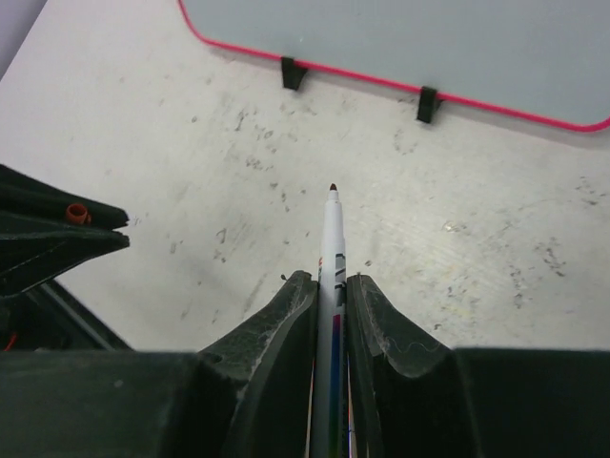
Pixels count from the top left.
Input: Find which of the spot at pixel (4, 160) and the white marker near (332, 239) lies farther from the camera.
Output: the spot at pixel (4, 160)
Input: Would you say the spot at pixel (309, 208) or the board near (434, 38) is farther from the camera?
Output: the spot at pixel (309, 208)
Input: Which one is more in the foreground, the spot at pixel (562, 207) or the spot at pixel (230, 317)?
Output: the spot at pixel (562, 207)
Input: Let me know the depth of the spot at pixel (330, 358). (in centimetres)
Output: ~12.0 cm
Input: Which is closer to where the photo was taken from, the spot at pixel (89, 149) or the spot at pixel (153, 293)?
Output: the spot at pixel (153, 293)
Input: How far are the white marker near (332, 239) and the board near (434, 38) from each other, in centimetres?
Output: ~22.8 cm
